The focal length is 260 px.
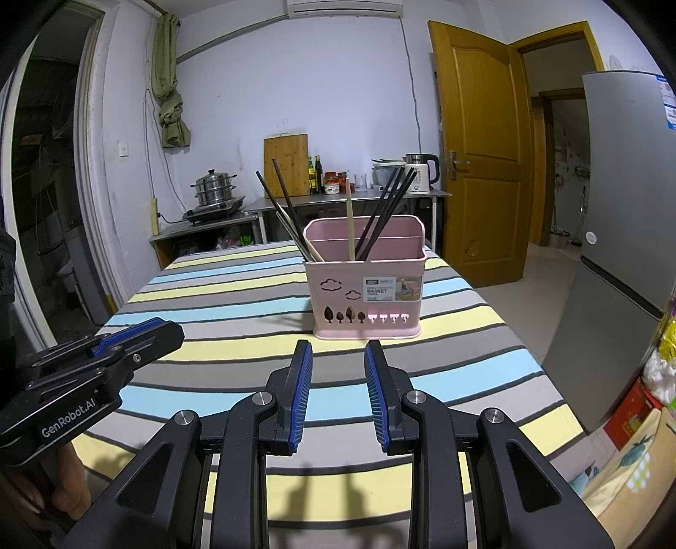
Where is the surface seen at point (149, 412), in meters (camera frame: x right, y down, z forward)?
(-0.223, 0.154, 0.225)

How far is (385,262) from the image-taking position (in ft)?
0.933

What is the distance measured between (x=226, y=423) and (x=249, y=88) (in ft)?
6.564

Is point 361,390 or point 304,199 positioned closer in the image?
point 361,390

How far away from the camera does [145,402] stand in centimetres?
23.8

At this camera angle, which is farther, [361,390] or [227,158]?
[227,158]

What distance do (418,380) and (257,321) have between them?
0.833 feet

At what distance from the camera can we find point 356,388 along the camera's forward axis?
0.855 ft

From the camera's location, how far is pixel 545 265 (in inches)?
78.63

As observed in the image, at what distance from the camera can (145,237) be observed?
4.076ft

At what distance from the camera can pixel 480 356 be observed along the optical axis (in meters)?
0.275

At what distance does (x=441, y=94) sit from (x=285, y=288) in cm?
152.9

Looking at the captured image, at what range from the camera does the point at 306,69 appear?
1.343m

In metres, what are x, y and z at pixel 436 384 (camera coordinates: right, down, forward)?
(0.109, 0.108, 0.251)

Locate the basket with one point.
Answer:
[366, 287]

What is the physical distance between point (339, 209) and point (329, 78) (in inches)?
38.24

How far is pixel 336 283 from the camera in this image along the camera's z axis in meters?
0.306

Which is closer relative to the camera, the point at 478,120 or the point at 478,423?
the point at 478,423
